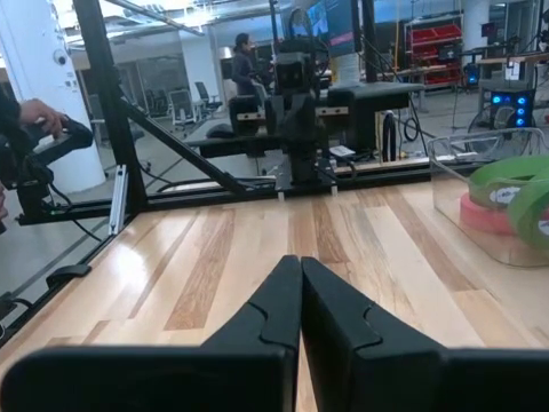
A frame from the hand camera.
How much further from the camera does pixel x=181, y=92 appear to be than pixel x=339, y=367?
1. 188.4 inches
2. 95.4 inches
3. 48.3 inches
1
How much further from the camera does pixel x=428, y=294 appear to be than pixel x=431, y=369?
1. 8.1 inches
2. 14.2 inches
2
How much further from the camera does pixel x=40, y=42 appear to be than pixel x=448, y=299?
1. 1309.1 inches
2. 127.0 inches
3. 276.4 inches
4. 601.5 inches
2
What's the camera's distance to pixel x=205, y=58?
1. 1756.1 inches
2. 830.4 inches
3. 392.6 inches
4. 185.7 inches
4
